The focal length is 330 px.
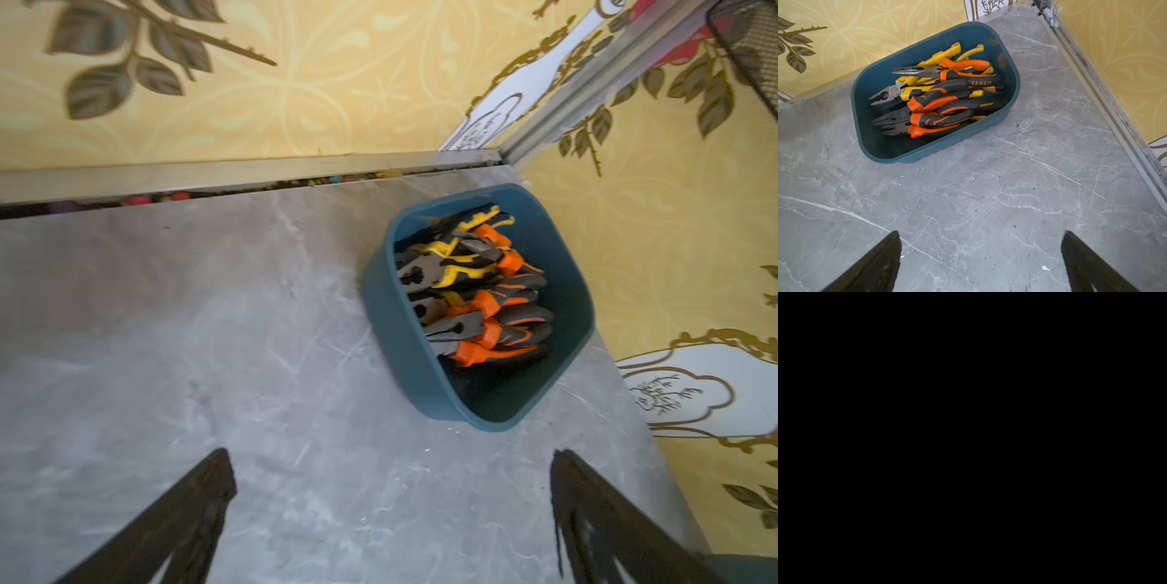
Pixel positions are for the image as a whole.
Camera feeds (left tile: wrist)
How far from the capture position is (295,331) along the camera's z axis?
23.3 centimetres

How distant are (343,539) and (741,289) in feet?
1.726

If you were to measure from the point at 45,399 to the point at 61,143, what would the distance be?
138mm

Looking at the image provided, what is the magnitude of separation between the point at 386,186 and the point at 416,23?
13.1 cm

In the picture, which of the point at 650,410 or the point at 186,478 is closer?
the point at 186,478

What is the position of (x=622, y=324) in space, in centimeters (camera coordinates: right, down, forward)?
(35.5, 4.7, 49.9)

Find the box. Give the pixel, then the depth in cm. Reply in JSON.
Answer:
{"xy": [383, 323], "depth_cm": 25.0}

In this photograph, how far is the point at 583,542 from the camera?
0.279 ft

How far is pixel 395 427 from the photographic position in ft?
0.818

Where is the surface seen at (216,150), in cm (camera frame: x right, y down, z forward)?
(-13.5, -10.4, 25.0)

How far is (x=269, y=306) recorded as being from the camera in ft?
0.750

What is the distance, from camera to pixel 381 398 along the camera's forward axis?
0.250m

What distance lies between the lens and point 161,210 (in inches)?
8.35

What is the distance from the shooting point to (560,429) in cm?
35.0

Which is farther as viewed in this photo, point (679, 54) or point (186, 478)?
point (679, 54)

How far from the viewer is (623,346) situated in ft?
1.661

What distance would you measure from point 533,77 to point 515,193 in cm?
15.7

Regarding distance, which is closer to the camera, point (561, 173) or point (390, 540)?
point (390, 540)
